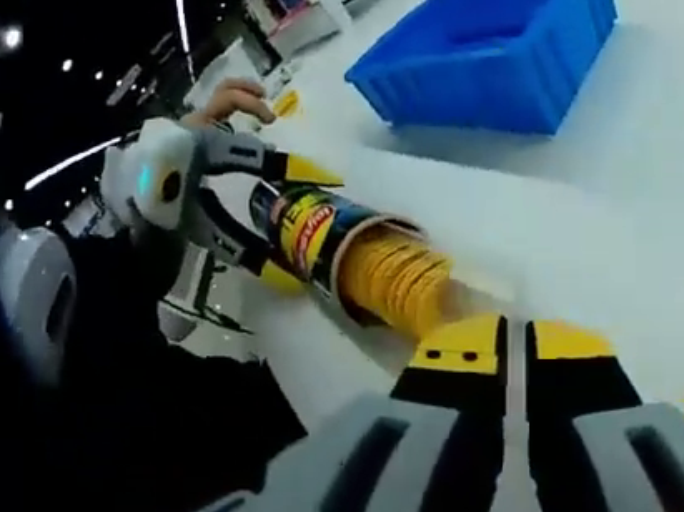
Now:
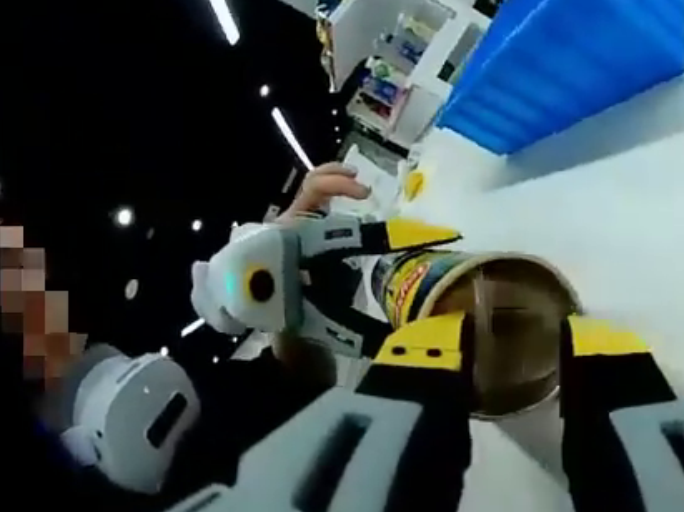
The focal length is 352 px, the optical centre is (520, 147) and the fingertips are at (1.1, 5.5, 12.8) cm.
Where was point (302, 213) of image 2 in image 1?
[211, 121]
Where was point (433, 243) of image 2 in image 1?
[322, 184]
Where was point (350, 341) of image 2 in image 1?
[230, 249]
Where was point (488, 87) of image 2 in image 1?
[406, 77]
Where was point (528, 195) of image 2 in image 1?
[404, 168]
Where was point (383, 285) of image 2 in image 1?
[277, 208]
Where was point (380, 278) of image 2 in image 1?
[266, 198]
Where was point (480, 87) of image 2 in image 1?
[400, 74]
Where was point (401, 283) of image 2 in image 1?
[306, 217]
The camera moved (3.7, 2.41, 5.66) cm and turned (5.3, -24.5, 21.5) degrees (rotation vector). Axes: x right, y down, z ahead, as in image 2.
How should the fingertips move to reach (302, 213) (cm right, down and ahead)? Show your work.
In image 1: (211, 121)
Lens distortion: too large to triangulate
Depth by eye ≈ 24.3 cm
Right of the camera ≈ -17.8 cm
Down from the camera ≈ 5.4 cm
Offset = (right, down, depth) - fingertips = (-17.8, 5.4, 24.3) - (1.1, 5.5, 12.8) = (-18.9, -0.1, 11.5) cm
Between the fingers? no
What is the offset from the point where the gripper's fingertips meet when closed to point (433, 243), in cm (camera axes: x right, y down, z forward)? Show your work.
In image 1: (322, 184)
Lens distortion: too large to triangulate
Depth by eye ≈ 21.7 cm
Right of the camera ≈ -5.6 cm
Down from the camera ≈ 6.3 cm
Offset = (right, down, depth) - fingertips = (-5.6, 6.3, 21.7) - (1.1, 5.5, 12.8) = (-6.7, 0.8, 8.9) cm
Between the fingers? no
